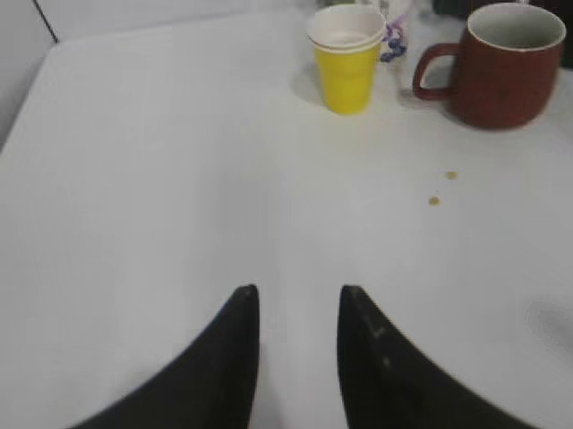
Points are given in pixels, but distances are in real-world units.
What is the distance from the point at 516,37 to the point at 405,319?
0.896 feet

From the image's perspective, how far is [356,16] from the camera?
417 mm

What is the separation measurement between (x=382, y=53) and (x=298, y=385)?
0.344 metres

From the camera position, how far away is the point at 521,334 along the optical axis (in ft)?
0.933

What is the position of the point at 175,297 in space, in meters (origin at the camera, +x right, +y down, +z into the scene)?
(-0.083, 0.073, 0.329)

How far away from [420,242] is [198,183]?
20.1cm

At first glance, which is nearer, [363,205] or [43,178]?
[363,205]

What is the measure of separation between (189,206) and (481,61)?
27.3 cm

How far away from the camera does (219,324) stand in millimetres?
94

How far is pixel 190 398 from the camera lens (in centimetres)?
6.8

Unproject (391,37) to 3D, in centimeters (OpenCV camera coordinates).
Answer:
(10.7, -16.7, 45.4)

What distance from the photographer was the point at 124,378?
0.292 m

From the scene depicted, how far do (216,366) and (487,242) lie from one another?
30.1 cm

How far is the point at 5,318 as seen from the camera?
0.333m

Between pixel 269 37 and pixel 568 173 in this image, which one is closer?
pixel 568 173

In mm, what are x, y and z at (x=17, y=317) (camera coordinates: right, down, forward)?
(-201, 88, 332)

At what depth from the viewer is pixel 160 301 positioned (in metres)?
0.328

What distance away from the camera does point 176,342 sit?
0.305 m

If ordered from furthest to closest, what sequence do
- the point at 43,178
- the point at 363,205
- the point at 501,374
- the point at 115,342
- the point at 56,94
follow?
1. the point at 56,94
2. the point at 43,178
3. the point at 363,205
4. the point at 115,342
5. the point at 501,374

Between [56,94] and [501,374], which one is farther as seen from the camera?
[56,94]

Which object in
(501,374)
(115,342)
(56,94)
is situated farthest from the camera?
(56,94)

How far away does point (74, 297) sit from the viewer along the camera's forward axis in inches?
13.32
